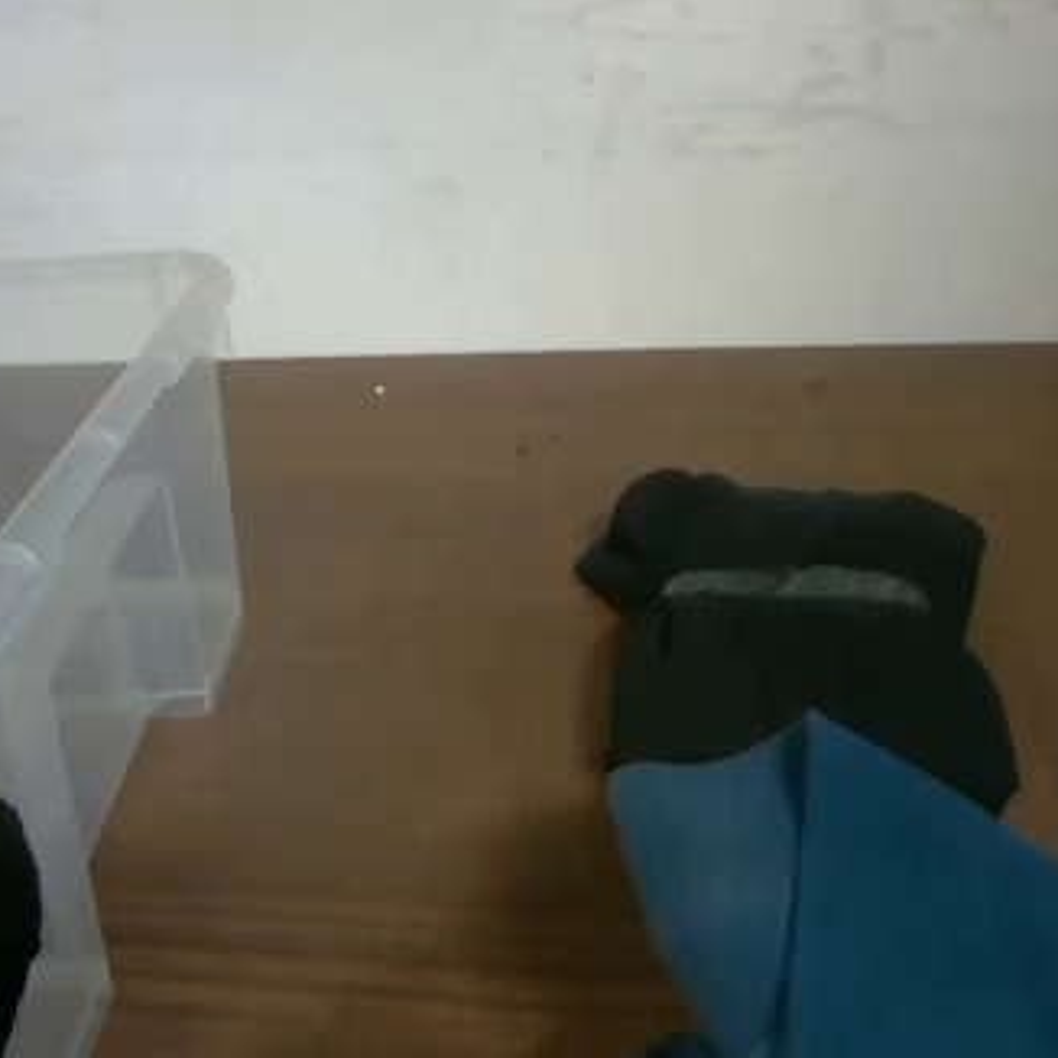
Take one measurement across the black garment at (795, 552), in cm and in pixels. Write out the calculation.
Physical size ≈ 13.9 cm
Edge pixels: (603, 538), (979, 567)
Size in the image = √((979 − 603)² + (567 − 538)²) = 377 px
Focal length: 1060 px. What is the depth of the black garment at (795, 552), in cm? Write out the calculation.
Depth = focal length × physical size ÷ size in the image = 1060 × 13.9 ÷ 377 = 39.1 cm
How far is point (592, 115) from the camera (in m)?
0.556
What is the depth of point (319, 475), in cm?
51.0
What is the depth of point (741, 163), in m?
0.565
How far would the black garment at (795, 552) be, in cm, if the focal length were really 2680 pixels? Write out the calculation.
Depth = focal length × physical size ÷ size in the image = 2680 × 13.9 ÷ 377 = 98.8 cm
